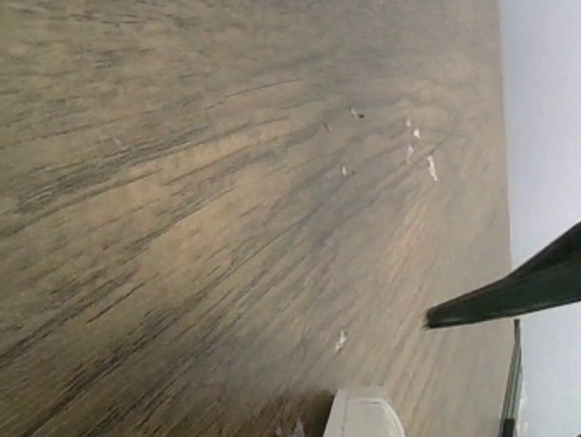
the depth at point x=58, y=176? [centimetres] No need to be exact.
Maybe 9 centimetres.
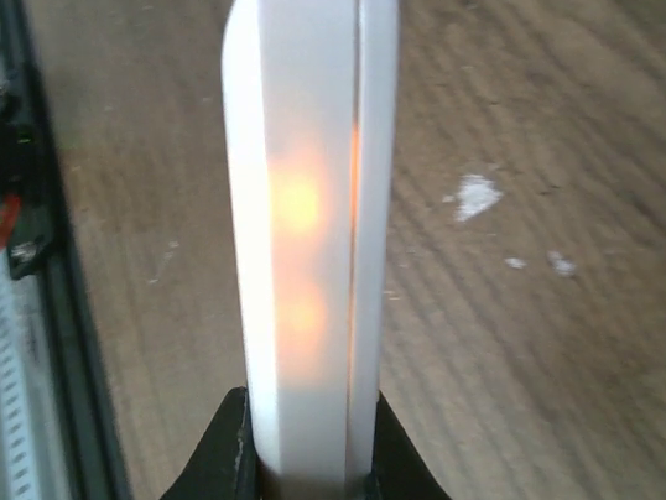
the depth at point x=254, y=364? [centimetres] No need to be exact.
Maybe 6 centimetres.
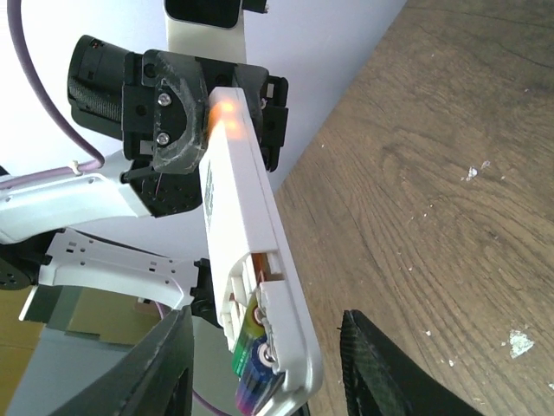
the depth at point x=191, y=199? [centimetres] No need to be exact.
Maybe 32 centimetres.
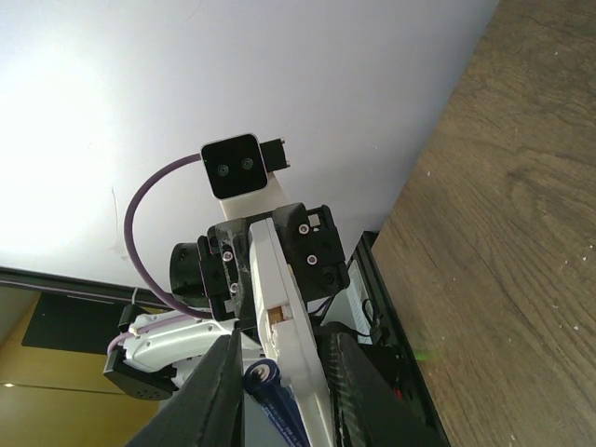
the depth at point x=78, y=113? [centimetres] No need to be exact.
Maybe 60 centimetres.
